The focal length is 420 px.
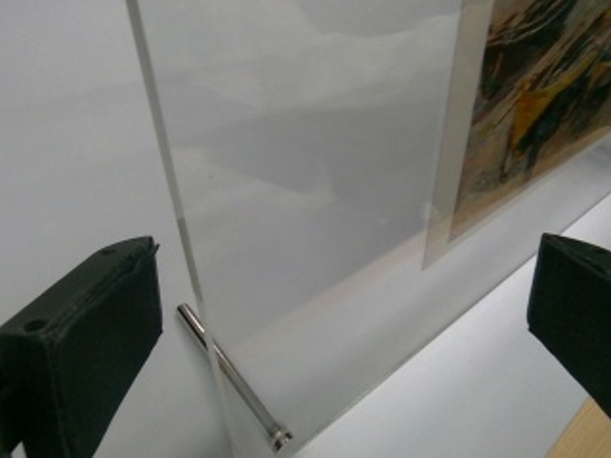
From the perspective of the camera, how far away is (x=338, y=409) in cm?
16.1

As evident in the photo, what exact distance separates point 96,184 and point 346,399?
161 millimetres

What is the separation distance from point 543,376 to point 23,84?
1.085 ft

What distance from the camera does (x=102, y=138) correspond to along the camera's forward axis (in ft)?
0.773

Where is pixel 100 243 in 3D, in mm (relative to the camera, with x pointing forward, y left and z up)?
(187, 94, -6)

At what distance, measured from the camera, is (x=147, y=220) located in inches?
7.90

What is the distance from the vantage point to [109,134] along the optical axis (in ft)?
0.785

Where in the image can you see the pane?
(306, 172)

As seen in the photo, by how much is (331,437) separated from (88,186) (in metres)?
0.166

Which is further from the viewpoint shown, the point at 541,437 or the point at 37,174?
the point at 37,174

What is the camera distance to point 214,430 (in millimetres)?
142

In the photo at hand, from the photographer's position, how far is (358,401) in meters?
0.159

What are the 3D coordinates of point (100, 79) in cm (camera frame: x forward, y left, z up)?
(27.7, 13.9, 10.1)

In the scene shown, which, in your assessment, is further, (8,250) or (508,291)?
(508,291)

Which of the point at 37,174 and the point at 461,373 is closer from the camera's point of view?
the point at 461,373

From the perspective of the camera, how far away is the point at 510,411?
163 millimetres

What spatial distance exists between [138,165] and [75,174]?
3.2 cm

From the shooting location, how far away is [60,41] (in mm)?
302
